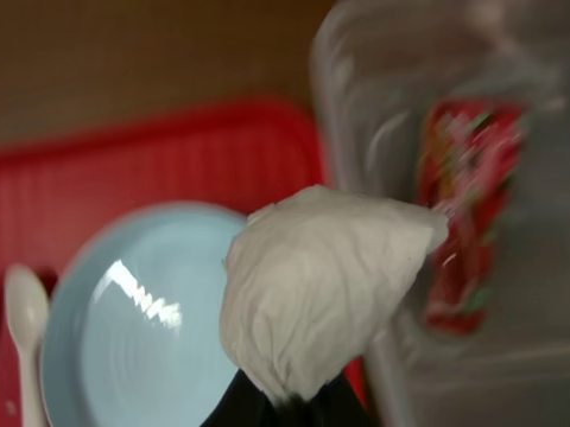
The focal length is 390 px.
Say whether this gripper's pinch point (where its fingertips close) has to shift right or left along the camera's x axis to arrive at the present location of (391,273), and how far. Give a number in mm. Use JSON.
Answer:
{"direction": "right", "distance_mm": 21}

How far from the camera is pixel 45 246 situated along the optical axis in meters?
0.276

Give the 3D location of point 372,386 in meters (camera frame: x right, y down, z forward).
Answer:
(0.052, 0.103, 0.229)

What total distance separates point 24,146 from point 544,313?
358 millimetres

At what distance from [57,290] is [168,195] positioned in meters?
0.092

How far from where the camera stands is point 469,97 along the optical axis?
9.29 inches

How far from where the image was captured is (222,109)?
0.256m

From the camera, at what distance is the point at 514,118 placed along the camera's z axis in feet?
0.739

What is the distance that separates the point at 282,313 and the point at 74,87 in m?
0.293

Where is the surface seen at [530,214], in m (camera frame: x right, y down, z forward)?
(0.147, 0.000, 0.226)

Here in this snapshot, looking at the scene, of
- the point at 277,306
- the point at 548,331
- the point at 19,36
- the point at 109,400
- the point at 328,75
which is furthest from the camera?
the point at 19,36

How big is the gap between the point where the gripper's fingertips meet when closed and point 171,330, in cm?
17.8

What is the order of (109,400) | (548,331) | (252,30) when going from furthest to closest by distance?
(252,30)
(109,400)
(548,331)

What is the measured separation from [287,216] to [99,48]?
0.920ft

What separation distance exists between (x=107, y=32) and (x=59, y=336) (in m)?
0.223

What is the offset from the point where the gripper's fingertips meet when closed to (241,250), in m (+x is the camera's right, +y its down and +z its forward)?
(-0.011, -0.026, -0.007)

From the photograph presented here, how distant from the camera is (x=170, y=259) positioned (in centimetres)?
25.5

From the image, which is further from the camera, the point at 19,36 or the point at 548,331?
the point at 19,36

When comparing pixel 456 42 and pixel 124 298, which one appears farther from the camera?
pixel 124 298

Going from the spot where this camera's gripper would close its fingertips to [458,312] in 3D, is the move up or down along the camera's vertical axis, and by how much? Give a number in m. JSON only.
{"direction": "down", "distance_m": 0.021}

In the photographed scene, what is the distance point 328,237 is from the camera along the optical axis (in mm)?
80

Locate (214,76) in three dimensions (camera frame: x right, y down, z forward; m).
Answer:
(-0.050, -0.098, 0.274)

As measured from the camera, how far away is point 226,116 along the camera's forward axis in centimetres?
25.8

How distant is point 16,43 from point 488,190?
362 millimetres

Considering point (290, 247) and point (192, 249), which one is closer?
point (290, 247)

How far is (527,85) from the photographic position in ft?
0.764

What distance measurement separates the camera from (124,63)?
0.287 meters
